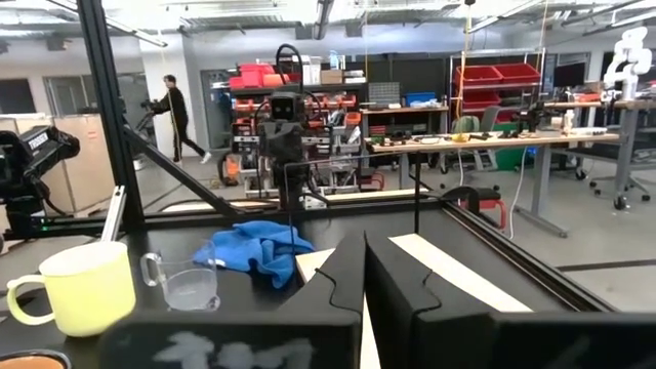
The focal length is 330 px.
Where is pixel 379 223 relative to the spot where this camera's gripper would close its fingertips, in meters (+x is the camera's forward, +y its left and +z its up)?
(0.607, -0.097, -0.067)

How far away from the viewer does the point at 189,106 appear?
4.879m

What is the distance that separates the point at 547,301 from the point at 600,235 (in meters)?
2.782

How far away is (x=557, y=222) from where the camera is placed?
2.763 metres

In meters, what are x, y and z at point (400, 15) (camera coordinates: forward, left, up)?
(4.579, -0.981, 2.355)

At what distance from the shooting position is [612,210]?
2.969m

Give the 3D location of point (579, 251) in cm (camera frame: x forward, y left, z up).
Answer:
(229.9, -175.9, -47.3)

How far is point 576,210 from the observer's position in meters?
3.018

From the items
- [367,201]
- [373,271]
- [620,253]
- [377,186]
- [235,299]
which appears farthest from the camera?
[377,186]

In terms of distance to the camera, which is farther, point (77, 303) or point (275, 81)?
point (275, 81)

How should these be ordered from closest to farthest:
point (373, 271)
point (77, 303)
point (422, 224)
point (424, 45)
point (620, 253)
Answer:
point (373, 271) → point (77, 303) → point (422, 224) → point (620, 253) → point (424, 45)

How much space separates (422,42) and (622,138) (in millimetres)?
2625

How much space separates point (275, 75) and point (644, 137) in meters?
3.375

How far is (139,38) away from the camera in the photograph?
14.990 feet

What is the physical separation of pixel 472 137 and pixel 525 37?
319.0 cm

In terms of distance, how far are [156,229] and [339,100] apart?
5.662ft

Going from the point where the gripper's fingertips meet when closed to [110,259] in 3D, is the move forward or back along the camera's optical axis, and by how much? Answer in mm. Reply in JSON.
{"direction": "forward", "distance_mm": 286}

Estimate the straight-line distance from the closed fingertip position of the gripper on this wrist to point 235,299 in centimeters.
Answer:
40.7

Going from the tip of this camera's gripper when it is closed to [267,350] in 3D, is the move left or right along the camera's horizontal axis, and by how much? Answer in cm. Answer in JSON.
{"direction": "left", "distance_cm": 1.7}

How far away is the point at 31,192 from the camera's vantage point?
0.731 m

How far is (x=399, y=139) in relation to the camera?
257.4 centimetres

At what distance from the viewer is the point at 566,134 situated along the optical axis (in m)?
2.448

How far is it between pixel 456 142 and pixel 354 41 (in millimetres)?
2969

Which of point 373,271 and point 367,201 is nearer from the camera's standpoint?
point 373,271

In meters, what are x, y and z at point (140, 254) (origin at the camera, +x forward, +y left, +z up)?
(0.620, 0.358, -0.133)

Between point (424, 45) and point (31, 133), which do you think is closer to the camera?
point (31, 133)

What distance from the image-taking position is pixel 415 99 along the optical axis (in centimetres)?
388.0
